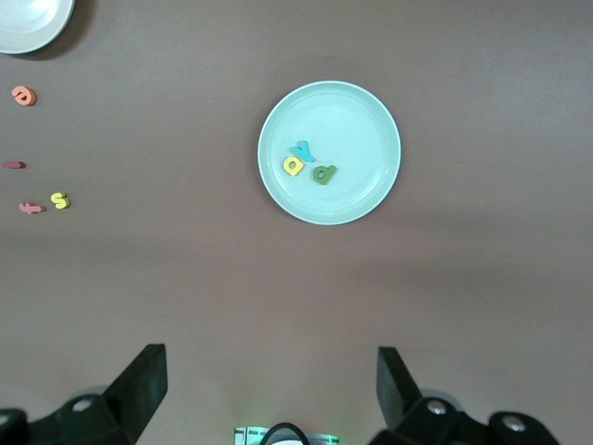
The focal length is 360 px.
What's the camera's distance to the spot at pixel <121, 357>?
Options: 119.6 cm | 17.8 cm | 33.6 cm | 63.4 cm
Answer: 63.4 cm
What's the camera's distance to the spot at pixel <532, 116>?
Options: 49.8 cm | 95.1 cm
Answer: 49.8 cm
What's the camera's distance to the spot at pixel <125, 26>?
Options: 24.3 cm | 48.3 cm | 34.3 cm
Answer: 48.3 cm
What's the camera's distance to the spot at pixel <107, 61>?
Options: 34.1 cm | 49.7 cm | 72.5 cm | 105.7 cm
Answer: 49.7 cm
